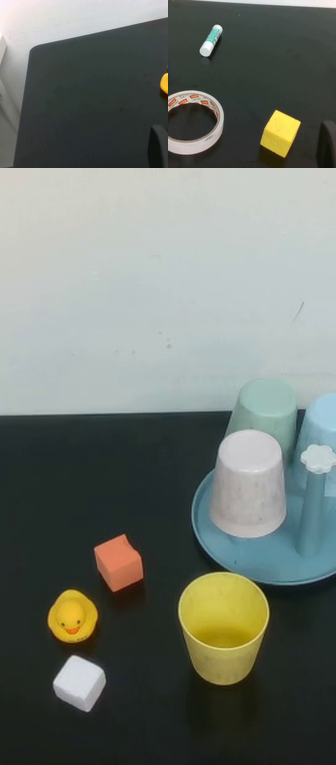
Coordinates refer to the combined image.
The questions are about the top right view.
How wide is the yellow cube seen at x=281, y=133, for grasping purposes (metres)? Best guess: 0.035 metres.
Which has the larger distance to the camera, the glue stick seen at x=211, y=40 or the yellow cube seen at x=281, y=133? The glue stick, by depth.
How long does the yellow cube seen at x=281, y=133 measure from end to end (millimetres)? My estimate is 50 millimetres.
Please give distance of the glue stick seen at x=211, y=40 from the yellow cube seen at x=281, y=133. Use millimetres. That's roughly 231 millimetres.
